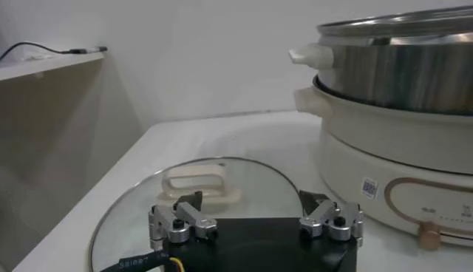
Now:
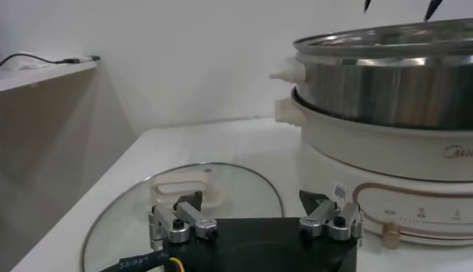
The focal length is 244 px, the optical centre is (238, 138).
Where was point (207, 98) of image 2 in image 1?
[216, 91]
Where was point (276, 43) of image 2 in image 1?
[290, 33]
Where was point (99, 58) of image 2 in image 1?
[106, 49]
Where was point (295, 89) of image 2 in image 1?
[316, 77]
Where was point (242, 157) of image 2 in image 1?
[255, 151]
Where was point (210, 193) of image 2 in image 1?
[225, 187]
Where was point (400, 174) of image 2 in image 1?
[443, 168]
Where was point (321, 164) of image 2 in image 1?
[346, 157]
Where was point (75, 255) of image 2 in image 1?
[83, 252]
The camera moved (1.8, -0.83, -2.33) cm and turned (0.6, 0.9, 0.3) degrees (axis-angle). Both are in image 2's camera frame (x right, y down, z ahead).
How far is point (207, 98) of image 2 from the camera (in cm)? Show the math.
In image 1: (216, 91)
Lens distortion: small
With the camera's turn undone = (216, 91) rotated by (-0.6, -0.9, -0.3) degrees = (212, 94)
Parallax in x = 212 - 207 = 5 px, too small to triangulate
Depth by eye ~ 68.8 cm
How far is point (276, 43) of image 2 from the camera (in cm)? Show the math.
In image 1: (290, 33)
Lens distortion: small
With the camera's turn undone = (290, 33) rotated by (-0.6, -0.9, -0.3) degrees = (285, 36)
Parallax in x = 285 - 276 = 9 px, too small to triangulate
Depth by eye ~ 62.2 cm
